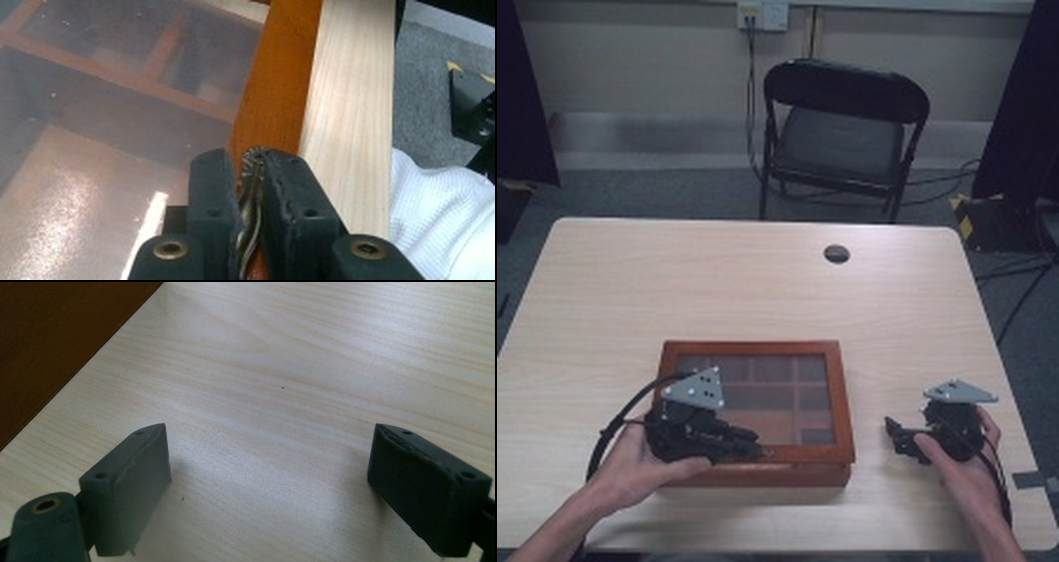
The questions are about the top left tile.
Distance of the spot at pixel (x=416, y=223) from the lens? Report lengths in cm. 28.2 cm
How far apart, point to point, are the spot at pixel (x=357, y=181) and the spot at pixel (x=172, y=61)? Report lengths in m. 0.126 m
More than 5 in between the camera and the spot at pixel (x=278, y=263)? nope
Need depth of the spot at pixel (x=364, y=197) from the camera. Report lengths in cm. 24.2 cm
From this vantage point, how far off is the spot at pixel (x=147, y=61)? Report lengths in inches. 7.7 in
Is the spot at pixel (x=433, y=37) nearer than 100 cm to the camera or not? nope
